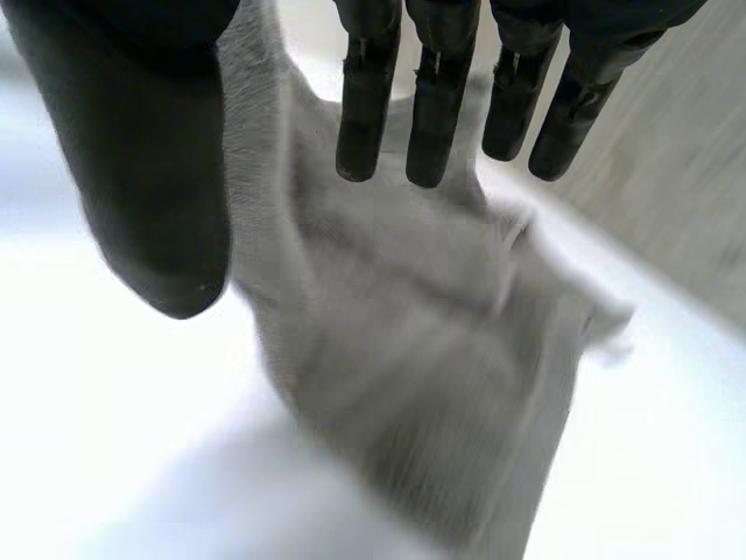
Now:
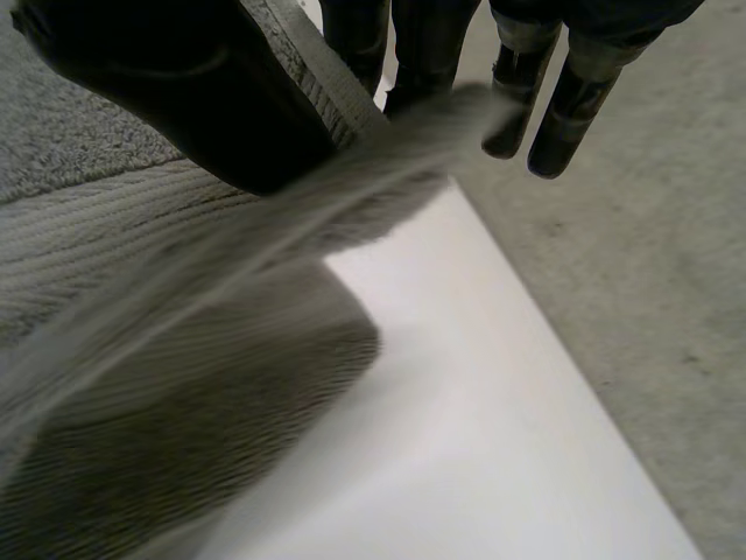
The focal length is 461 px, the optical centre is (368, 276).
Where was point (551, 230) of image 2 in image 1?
[734, 256]
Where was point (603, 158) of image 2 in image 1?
out of view
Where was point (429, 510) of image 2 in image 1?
out of view
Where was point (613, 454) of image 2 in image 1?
out of view
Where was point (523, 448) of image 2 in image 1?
out of view
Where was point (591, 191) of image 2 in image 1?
out of view
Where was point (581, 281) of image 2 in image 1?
out of view
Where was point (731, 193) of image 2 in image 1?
out of view
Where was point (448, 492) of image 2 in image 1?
out of view
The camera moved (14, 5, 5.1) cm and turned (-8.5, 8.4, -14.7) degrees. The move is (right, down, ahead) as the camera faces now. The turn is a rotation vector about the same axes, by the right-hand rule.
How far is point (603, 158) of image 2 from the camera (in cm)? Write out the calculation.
Match in image 1: out of view, so can't triangulate
Depth ≈ 52.7 cm
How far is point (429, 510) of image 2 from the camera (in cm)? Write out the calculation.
Match in image 1: out of view, so can't triangulate
Depth ≈ 34.3 cm
